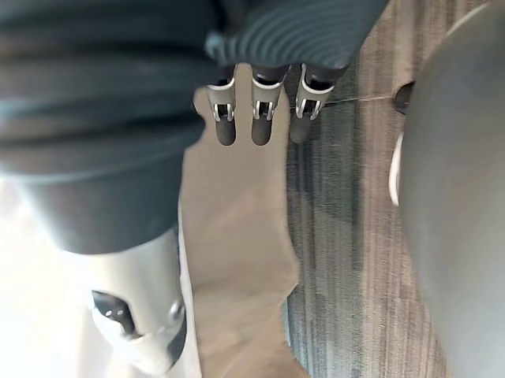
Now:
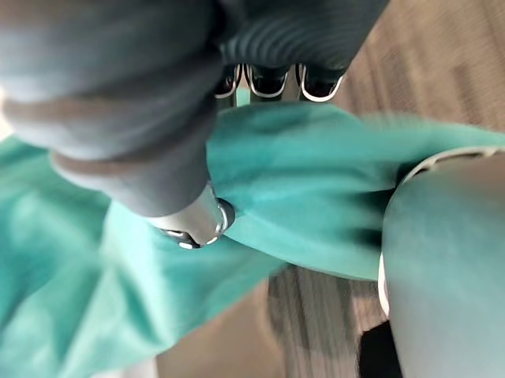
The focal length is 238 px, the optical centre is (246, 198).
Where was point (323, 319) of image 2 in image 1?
[330, 237]
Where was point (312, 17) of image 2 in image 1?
on the gripper
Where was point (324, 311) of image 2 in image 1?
[331, 230]
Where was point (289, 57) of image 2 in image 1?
on the gripper
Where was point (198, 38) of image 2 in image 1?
on the gripper
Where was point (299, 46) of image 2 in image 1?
on the gripper
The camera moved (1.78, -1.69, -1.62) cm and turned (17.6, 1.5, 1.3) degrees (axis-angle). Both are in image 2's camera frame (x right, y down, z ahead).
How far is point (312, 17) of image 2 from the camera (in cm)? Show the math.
Match in image 1: it moves with the camera, so can't triangulate
Estimated depth ~ 5.5 cm
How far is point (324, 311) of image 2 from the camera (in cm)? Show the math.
Match in image 1: (331, 230)
Lens distortion: small
Without the rotation = (331, 230) rotated by (-17.6, -1.5, -1.3) degrees = (333, 307)
Disparity in x = 333 - 324 = 9 px, too small to triangulate
Estimated depth ~ 61.3 cm
